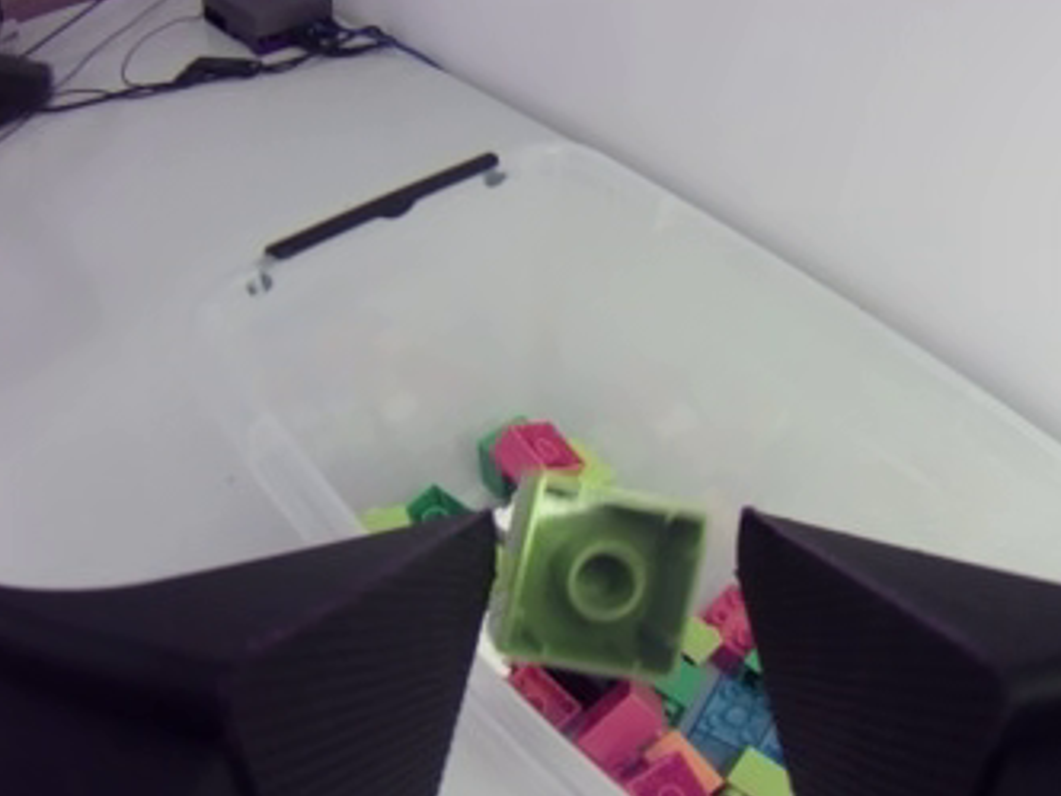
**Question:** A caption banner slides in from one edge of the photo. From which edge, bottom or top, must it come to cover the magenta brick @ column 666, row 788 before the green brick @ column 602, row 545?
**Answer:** bottom

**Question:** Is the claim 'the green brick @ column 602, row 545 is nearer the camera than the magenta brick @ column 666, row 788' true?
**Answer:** yes

